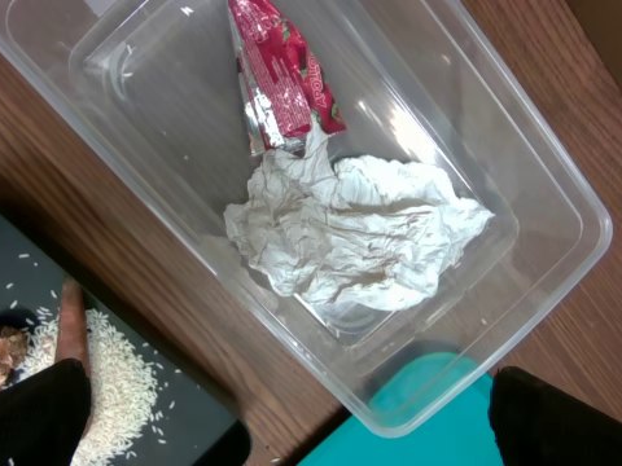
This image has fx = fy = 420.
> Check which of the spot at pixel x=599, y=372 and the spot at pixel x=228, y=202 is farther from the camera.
the spot at pixel x=599, y=372
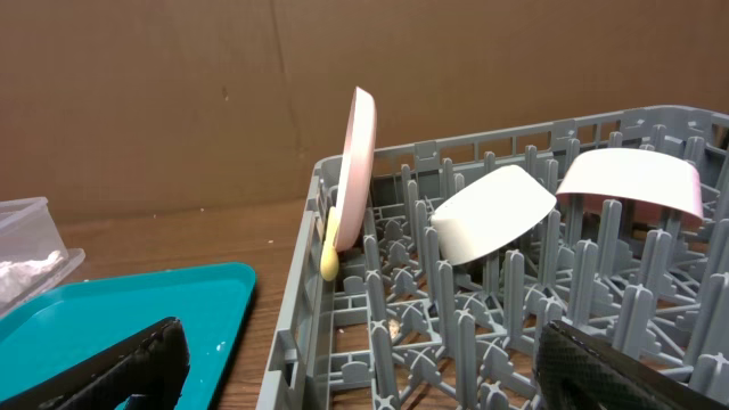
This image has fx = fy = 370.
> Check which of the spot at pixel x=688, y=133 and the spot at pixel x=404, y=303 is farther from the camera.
the spot at pixel x=688, y=133
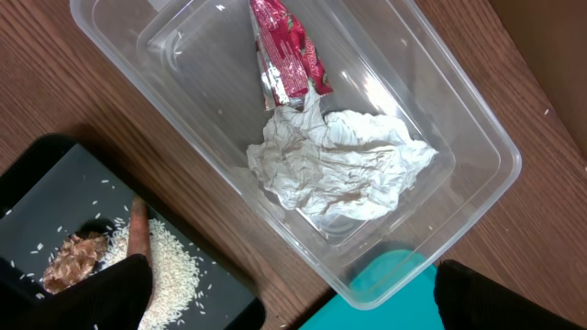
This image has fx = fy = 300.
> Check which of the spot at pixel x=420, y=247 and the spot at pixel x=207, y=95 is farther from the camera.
the spot at pixel x=207, y=95
